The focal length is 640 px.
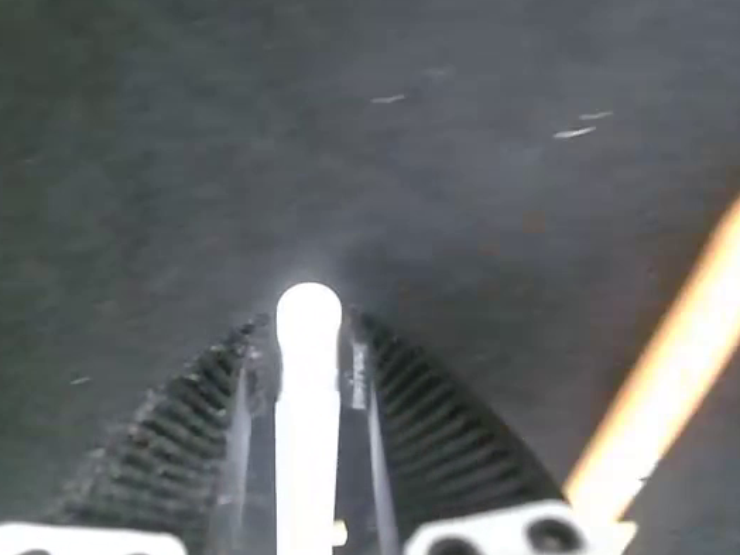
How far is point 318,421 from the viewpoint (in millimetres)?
129

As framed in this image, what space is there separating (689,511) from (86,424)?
0.144m

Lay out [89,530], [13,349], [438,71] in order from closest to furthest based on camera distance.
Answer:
[89,530] → [438,71] → [13,349]

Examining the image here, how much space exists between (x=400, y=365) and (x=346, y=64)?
0.177 feet

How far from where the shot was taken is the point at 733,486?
155mm

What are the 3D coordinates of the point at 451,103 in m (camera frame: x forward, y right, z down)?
(0.115, 0.015, -0.031)

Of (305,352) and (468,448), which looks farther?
(305,352)

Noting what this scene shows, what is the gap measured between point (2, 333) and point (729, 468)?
0.166 m

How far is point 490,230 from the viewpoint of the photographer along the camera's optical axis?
12.6 cm

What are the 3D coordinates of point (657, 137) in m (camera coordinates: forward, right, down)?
(0.117, 0.052, -0.025)

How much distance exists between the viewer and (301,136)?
11.8cm

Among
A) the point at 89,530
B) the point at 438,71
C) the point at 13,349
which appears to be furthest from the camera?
the point at 13,349

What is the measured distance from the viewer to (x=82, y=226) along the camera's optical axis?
127mm

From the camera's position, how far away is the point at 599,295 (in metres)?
0.132

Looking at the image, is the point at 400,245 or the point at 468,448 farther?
the point at 400,245

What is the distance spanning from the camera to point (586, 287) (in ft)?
0.431

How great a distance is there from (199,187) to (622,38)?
0.081 metres

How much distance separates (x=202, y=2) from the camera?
10.7 centimetres

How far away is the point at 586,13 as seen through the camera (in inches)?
4.24

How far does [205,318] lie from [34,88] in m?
0.055

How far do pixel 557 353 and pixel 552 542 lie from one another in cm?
6.2

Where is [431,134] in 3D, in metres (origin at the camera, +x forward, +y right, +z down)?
(0.117, 0.011, -0.026)

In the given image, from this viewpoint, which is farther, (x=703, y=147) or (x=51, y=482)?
(x=51, y=482)
